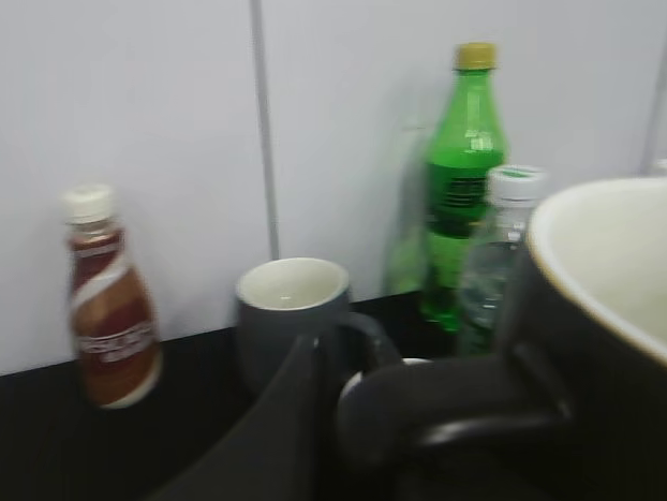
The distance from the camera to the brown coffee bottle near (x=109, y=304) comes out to 36.2 centimeters.
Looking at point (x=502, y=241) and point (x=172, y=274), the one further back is point (x=172, y=274).
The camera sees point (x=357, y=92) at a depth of 42.8 centimeters.
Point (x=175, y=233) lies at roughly 42.6 centimeters from the camera.
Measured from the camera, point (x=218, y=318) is 46.9 centimeters away.
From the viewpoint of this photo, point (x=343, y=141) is 44.1 centimeters away.
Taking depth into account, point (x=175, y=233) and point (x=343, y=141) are 15.8 centimeters apart.
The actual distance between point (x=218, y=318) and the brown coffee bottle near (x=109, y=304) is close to 12.0 centimeters.
